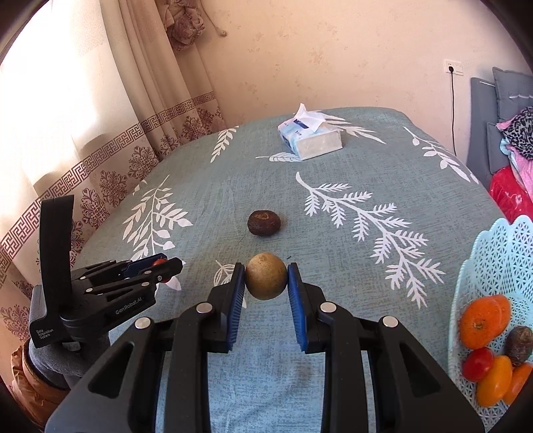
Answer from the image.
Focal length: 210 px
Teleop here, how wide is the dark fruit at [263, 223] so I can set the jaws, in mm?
approximately 41 millimetres
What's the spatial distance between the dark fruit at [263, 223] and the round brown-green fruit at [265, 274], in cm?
approximately 13.7 centimetres
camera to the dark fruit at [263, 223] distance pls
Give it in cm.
approximately 24.6 centimetres
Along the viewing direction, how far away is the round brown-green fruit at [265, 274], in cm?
approximately 11.1 centimetres
